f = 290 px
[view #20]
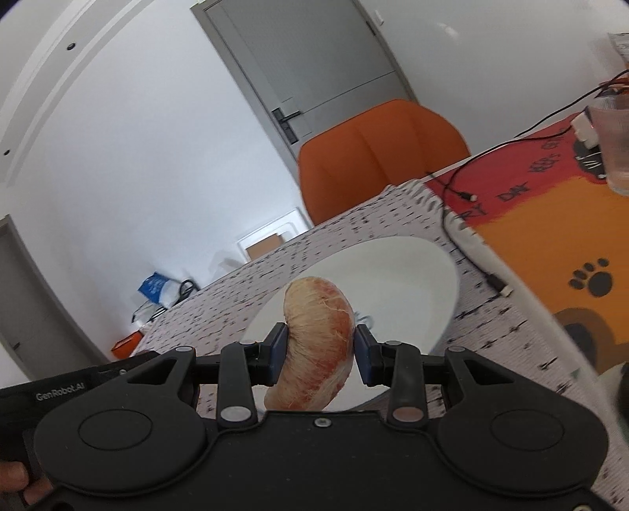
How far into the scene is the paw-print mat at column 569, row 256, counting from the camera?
approximately 0.19 meters
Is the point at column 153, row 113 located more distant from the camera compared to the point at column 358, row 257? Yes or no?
yes
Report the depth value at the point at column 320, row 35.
approximately 1.33 meters
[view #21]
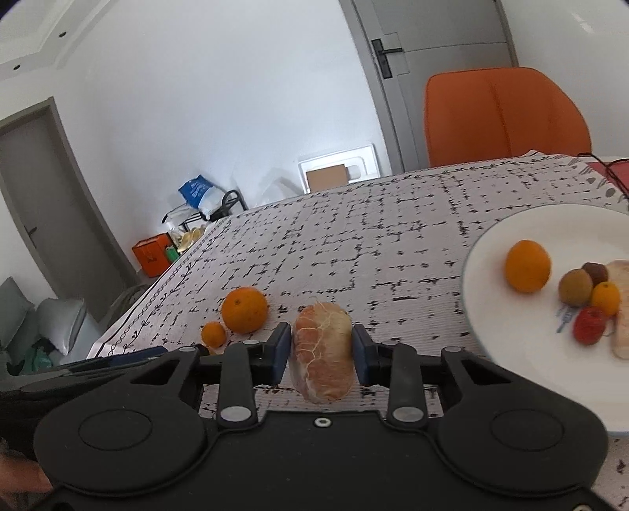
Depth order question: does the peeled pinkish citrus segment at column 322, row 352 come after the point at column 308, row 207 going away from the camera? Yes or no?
no
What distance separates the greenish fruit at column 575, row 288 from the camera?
approximately 0.14 meters
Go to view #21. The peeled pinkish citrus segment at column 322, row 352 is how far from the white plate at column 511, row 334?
approximately 0.12 meters
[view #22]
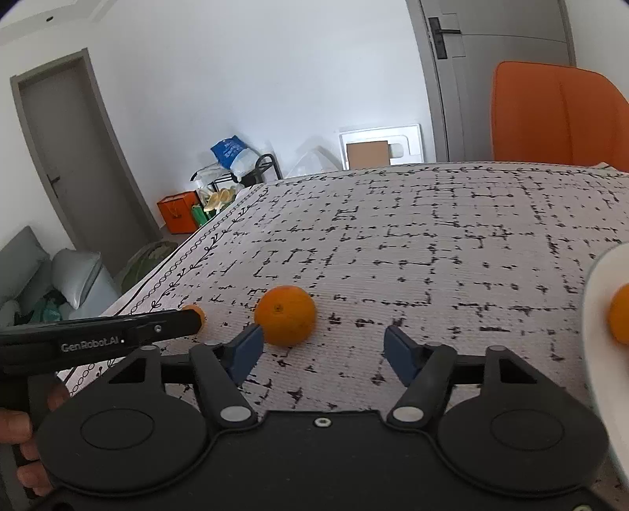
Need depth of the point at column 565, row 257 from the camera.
approximately 0.18 meters
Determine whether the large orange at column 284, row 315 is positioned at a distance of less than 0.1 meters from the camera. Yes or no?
no
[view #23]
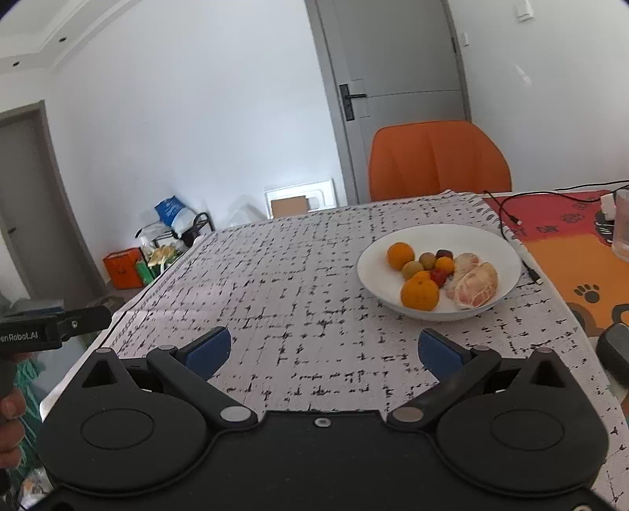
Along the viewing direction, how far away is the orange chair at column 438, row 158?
approximately 0.85 meters
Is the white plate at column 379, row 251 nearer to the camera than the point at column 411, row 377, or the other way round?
the point at column 411, row 377
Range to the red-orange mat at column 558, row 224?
approximately 0.42 meters
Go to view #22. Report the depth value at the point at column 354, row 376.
approximately 0.16 meters
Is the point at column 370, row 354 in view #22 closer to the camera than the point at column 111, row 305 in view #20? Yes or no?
yes
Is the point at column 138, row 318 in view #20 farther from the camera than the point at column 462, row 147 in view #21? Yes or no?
yes
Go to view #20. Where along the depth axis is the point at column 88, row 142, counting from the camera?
approximately 1.51 meters
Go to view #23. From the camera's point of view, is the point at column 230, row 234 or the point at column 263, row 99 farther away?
the point at column 263, row 99
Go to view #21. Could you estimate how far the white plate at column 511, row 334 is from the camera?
approximately 0.15 meters
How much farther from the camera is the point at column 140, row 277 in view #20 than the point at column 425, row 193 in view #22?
1.67 meters
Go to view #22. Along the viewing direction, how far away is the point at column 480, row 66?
approximately 1.07 meters
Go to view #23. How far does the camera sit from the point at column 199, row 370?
approximately 0.10 meters
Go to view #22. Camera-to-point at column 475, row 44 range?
approximately 1.01 meters
